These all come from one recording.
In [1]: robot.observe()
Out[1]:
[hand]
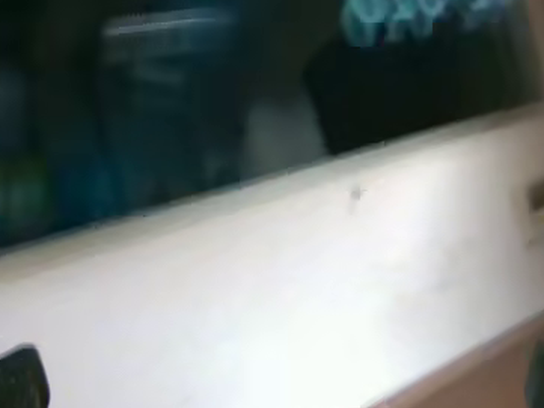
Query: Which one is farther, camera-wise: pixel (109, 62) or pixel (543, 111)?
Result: Pixel (543, 111).
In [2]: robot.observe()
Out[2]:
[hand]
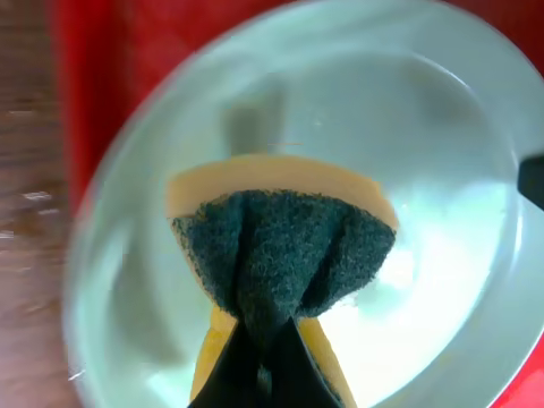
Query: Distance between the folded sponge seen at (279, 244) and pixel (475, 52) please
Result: 4.3 inches.
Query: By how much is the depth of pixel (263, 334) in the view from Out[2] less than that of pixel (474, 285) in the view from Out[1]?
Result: 30.9 inches.
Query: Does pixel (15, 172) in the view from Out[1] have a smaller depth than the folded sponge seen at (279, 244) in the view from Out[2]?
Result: No.
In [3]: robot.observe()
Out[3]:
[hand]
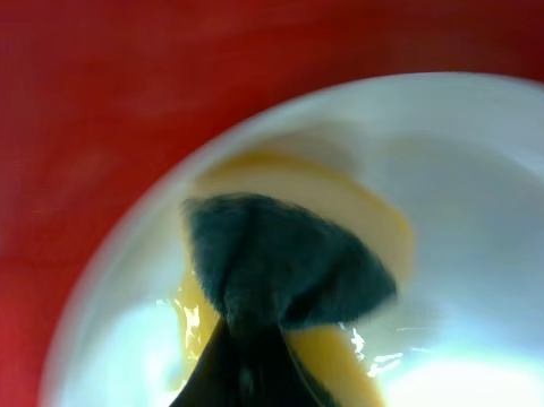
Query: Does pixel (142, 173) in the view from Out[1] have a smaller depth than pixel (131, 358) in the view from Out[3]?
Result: No.
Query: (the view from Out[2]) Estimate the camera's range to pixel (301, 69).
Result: 4.7 inches.
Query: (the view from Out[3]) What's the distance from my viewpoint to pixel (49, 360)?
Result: 4.0 inches.
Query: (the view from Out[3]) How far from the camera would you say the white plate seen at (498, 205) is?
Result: 4.5 inches.
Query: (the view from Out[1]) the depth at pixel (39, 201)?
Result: 25.4 inches.
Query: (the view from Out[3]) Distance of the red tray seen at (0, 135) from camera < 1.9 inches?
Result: No.
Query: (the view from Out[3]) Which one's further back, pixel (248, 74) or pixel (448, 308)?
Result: Pixel (448, 308).
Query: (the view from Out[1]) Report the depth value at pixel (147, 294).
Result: 25.4 inches.
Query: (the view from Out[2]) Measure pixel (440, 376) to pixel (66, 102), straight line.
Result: 7.7 inches.
